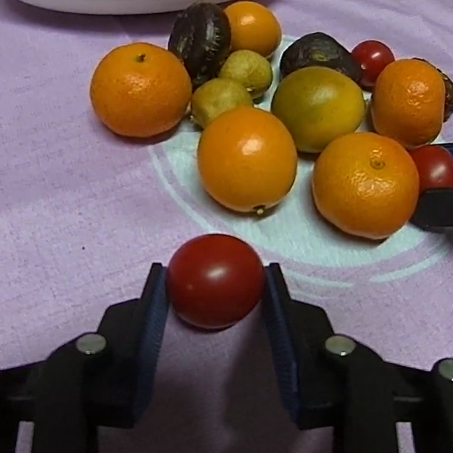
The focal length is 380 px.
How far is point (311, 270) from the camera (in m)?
0.13
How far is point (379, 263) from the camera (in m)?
0.14
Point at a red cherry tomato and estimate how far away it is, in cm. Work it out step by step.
Location: (215, 280)
Opposite edges: (166, 282), (264, 282)
Span in pixels = 264 − 166 = 98 px
Real span ≈ 2.9 cm
Depth = focal length × real span ÷ span in pixels = 380 × 2.9 ÷ 98 = 11.2 cm
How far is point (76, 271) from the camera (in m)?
0.12
